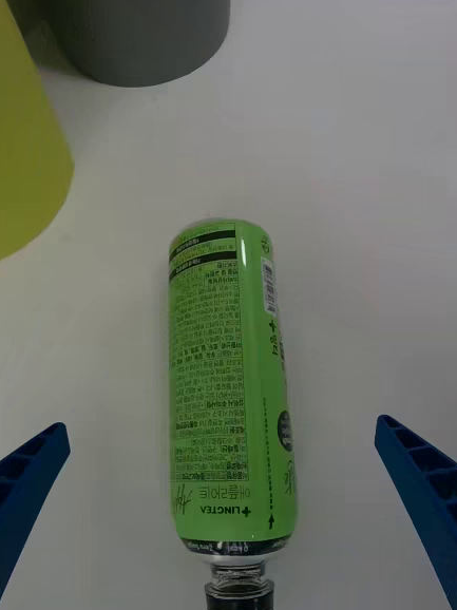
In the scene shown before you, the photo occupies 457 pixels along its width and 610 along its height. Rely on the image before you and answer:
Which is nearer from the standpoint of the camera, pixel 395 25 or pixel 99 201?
pixel 99 201

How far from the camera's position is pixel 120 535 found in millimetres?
225

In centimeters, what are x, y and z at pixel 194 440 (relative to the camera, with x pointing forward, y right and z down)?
(19.2, -1.6, 6.3)

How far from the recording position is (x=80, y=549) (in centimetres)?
22.4

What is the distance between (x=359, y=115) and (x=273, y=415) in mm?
251

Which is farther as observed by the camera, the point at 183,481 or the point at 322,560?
the point at 322,560

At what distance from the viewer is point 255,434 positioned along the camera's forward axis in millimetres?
189

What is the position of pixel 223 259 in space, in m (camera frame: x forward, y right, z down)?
(0.221, -0.003, -0.024)

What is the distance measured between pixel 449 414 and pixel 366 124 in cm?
22.0

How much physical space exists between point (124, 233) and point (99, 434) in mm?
142

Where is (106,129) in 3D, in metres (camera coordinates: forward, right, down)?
(0.343, -0.101, -0.145)

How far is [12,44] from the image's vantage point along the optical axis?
23.4 centimetres

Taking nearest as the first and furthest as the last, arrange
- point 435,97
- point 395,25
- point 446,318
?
point 446,318 < point 435,97 < point 395,25

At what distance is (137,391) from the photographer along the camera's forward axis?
0.26m

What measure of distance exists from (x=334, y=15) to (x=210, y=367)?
0.35m

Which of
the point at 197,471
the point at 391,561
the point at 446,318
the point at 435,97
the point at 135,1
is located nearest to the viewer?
the point at 197,471

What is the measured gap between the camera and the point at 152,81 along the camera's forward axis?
0.35 metres

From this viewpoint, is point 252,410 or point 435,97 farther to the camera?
point 435,97

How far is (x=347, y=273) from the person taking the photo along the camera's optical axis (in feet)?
0.89

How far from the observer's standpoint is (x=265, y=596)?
0.592 ft

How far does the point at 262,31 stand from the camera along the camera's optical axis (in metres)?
0.37

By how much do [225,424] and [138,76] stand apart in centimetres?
30.2

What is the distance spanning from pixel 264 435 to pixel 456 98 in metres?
0.30
